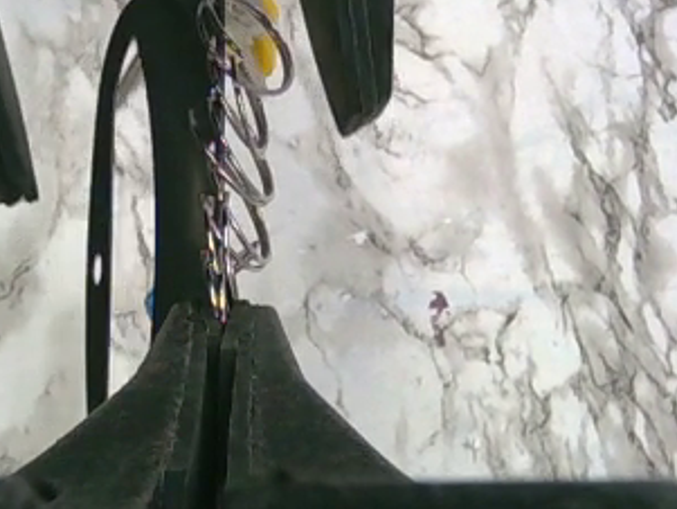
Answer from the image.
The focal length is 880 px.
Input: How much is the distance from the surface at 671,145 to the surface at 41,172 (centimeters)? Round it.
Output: 31 centimetres
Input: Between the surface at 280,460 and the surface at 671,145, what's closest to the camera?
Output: the surface at 280,460
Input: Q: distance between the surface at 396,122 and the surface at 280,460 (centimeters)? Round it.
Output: 35 centimetres
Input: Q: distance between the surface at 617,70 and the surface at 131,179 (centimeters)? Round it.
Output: 26 centimetres
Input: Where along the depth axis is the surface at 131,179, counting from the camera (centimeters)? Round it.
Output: 38 centimetres
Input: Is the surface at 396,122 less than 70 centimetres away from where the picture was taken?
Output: yes
